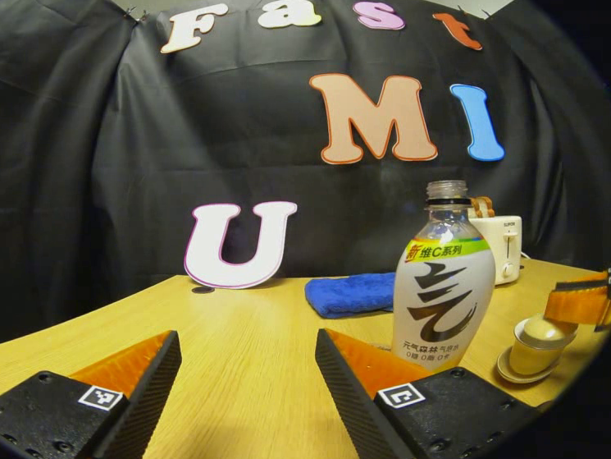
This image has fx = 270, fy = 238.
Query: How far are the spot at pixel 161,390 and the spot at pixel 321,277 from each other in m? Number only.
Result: 0.661
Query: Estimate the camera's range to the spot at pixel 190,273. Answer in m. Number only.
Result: 0.633
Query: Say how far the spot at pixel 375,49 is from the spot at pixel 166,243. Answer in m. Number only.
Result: 0.986
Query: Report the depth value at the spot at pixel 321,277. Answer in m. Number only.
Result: 0.736
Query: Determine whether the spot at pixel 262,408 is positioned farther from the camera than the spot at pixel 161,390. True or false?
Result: true
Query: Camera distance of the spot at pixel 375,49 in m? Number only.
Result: 0.666
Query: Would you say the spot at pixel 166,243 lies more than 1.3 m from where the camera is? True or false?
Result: false
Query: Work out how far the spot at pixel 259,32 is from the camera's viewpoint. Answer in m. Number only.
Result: 0.648
